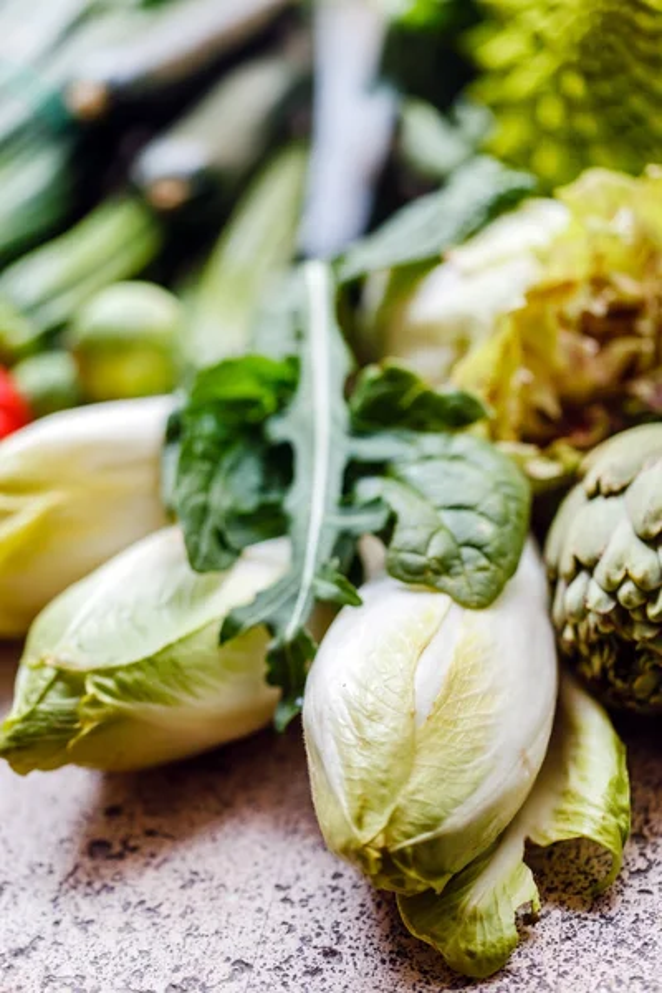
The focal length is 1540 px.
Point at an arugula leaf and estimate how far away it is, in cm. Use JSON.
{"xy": [307, 497], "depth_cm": 42.0}
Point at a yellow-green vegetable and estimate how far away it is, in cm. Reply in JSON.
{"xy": [128, 341], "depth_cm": 53.0}
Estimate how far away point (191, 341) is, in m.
0.547
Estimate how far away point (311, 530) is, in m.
0.412
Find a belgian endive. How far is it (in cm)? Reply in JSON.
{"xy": [452, 757], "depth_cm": 35.4}
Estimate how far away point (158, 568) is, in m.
0.424
